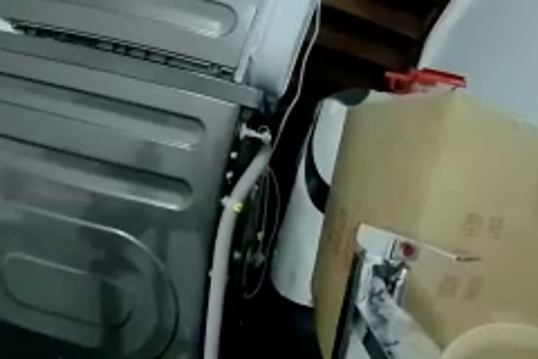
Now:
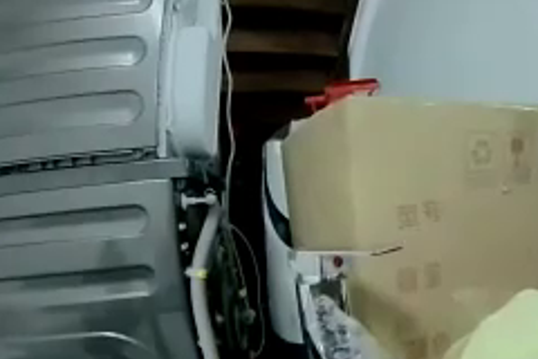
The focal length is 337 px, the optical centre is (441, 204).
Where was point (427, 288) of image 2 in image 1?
[464, 298]
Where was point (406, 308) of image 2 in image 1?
[438, 311]
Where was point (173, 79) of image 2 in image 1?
[273, 10]
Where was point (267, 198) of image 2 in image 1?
[308, 153]
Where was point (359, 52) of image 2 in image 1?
[436, 43]
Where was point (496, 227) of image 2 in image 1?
out of view
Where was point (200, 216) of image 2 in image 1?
[252, 150]
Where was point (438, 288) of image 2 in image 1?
[474, 302]
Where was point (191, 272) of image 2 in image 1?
[227, 202]
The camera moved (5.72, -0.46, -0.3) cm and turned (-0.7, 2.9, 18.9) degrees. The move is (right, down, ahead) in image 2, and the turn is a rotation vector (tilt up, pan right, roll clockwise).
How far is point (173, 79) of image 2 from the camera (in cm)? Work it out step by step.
Match in image 1: (273, 10)
Lens distortion: too large to triangulate
Depth by eye ≈ 45.5 cm
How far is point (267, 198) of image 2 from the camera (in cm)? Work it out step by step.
Match in image 1: (308, 153)
Lens distortion: too large to triangulate
Depth by eye ≈ 120.0 cm
